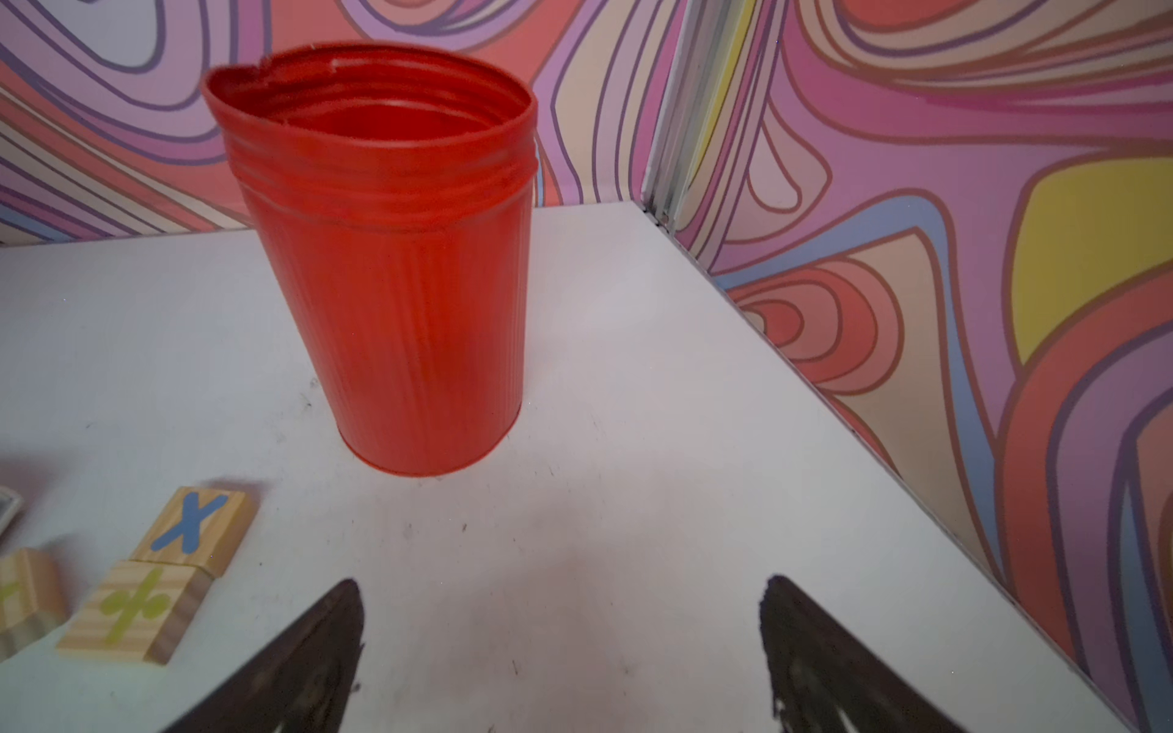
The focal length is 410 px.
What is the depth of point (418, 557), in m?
0.19
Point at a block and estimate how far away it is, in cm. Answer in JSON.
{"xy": [132, 622], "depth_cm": 14.9}
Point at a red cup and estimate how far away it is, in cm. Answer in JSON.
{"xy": [360, 237], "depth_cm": 12.2}
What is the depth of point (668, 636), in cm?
18.0
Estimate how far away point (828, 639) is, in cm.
7.3
